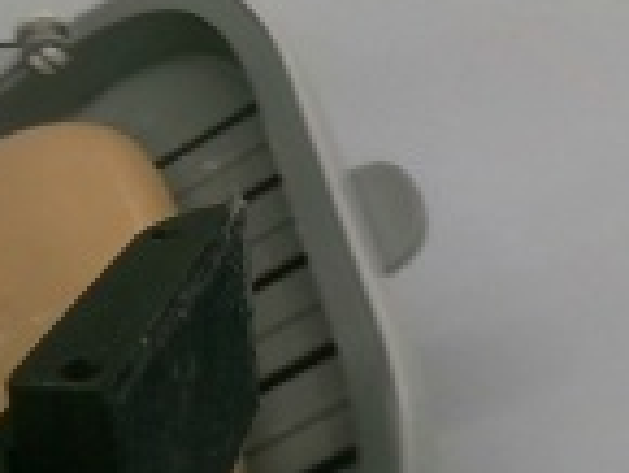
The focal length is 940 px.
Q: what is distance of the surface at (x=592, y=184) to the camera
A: Approximately 216 millimetres.
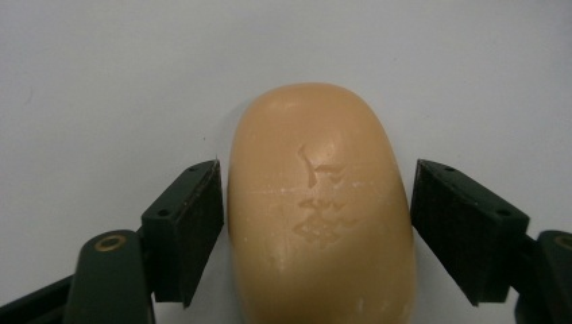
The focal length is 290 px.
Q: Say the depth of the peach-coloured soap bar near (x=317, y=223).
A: It's about 73 millimetres away.
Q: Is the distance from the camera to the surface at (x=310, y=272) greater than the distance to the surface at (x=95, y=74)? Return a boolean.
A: False
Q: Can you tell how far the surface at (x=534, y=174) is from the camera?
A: The depth is 115 millimetres.
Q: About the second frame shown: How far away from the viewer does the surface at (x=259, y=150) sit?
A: It's about 83 millimetres away.
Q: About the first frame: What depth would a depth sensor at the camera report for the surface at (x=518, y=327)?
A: Depth: 199 millimetres.
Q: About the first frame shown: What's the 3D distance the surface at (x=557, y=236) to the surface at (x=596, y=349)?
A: About 29 millimetres.
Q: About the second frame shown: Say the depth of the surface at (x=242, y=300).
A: Around 75 millimetres.
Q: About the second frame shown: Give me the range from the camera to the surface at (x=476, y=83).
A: I'd say 130 millimetres.
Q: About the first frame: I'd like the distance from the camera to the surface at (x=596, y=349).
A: It's 195 millimetres away.
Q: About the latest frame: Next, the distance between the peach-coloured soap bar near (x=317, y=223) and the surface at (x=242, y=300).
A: It's about 28 millimetres.
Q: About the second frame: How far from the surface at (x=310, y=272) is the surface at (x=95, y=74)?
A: About 129 millimetres.
